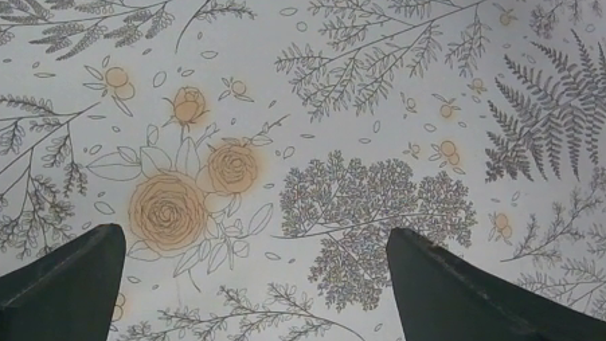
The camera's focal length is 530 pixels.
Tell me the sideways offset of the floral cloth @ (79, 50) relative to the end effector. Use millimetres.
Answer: left 87 mm
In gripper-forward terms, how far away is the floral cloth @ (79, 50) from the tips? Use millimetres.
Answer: 129 mm
